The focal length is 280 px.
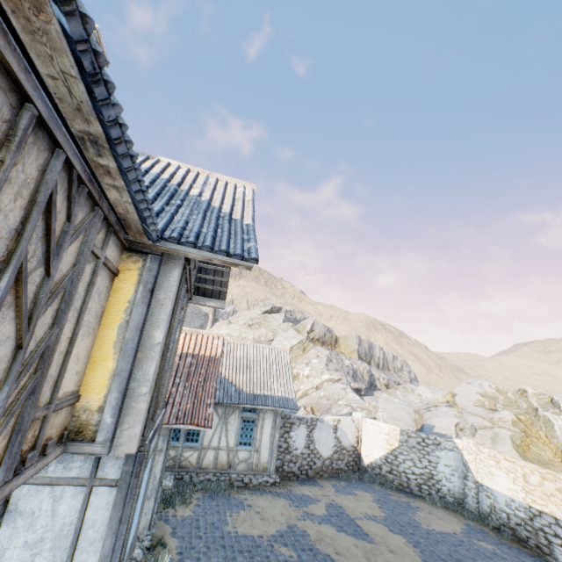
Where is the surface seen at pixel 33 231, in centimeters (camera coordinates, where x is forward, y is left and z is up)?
(214, 188, 38)

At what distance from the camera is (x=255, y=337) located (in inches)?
1756

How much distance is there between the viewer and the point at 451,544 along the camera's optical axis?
33.9 ft

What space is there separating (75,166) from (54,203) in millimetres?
409

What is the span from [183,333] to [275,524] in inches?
303

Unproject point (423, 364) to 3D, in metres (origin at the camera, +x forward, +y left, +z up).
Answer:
(71.38, -36.25, -21.30)

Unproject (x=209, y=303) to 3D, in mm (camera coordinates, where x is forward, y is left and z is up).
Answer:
(8891, 2264, -708)

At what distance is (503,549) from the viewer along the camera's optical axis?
1052 cm

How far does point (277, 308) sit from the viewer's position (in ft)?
178

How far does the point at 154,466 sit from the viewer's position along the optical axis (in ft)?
27.5

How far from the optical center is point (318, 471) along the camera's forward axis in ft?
49.6

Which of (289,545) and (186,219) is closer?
(186,219)

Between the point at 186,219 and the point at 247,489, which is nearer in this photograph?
the point at 186,219

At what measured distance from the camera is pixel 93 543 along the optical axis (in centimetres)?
397

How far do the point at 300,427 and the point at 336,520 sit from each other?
14.6 ft

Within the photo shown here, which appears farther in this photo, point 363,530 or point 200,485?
point 200,485

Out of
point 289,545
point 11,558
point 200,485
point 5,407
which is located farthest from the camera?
point 200,485

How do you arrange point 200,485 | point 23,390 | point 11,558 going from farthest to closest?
point 200,485 → point 11,558 → point 23,390

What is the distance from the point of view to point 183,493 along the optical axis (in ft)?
36.1

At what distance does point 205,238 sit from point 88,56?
3.09 m

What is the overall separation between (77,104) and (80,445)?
13.2 ft

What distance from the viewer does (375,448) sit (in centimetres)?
1638

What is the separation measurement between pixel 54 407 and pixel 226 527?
31.0 feet
